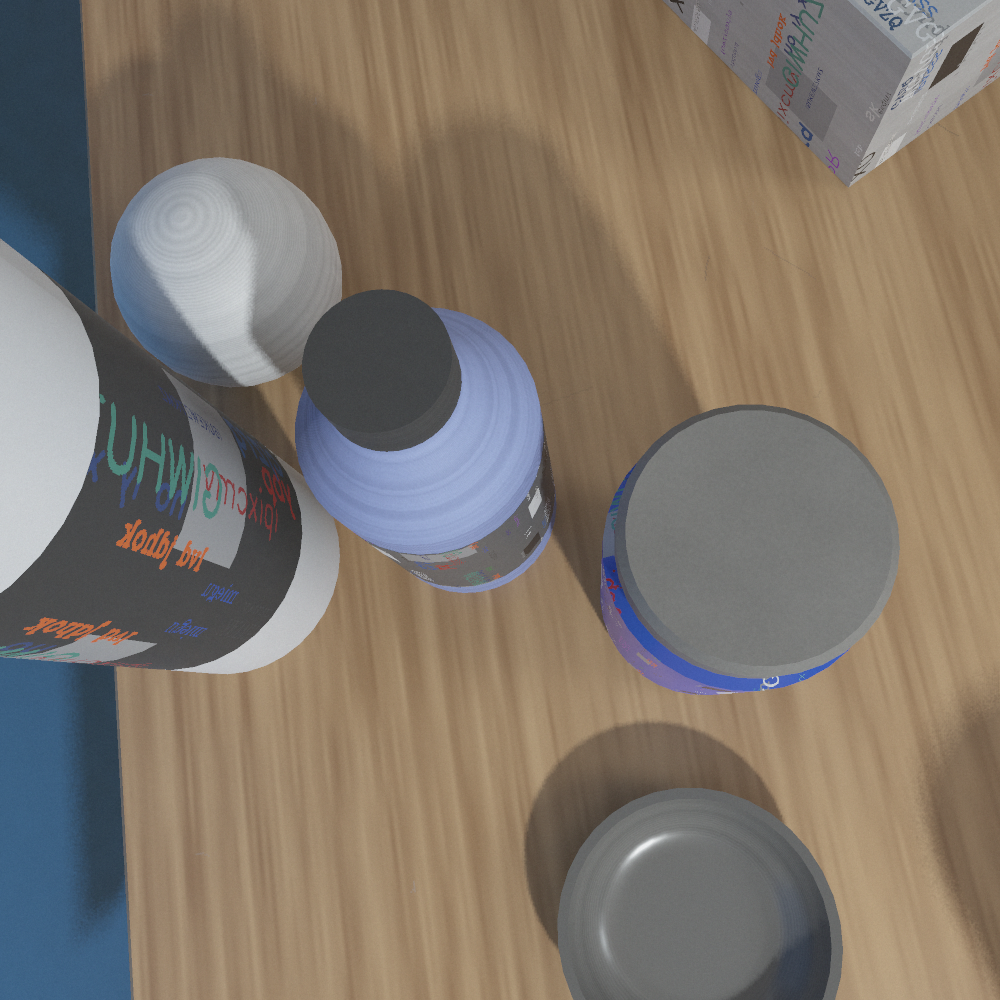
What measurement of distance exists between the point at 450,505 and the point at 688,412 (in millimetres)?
129

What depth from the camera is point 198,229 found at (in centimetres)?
25.1

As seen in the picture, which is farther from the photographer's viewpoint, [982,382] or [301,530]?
[982,382]

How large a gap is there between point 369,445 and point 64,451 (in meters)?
0.057

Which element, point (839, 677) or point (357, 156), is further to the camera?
point (357, 156)

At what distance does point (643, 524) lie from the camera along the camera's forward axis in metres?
0.181

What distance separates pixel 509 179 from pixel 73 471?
0.732ft

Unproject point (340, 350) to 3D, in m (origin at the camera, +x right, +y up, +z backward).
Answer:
(-0.031, 0.030, -0.174)

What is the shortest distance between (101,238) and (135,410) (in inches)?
8.14

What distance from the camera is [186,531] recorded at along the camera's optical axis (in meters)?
0.190

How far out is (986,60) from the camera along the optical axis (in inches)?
11.39

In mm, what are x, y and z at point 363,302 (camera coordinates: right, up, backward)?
(-27, 39, -176)

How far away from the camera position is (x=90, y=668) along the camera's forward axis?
561 mm

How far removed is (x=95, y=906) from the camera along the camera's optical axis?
522 millimetres

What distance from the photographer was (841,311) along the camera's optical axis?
30.0 centimetres

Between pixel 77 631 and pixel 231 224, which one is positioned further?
pixel 231 224

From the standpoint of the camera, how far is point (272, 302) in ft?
0.856
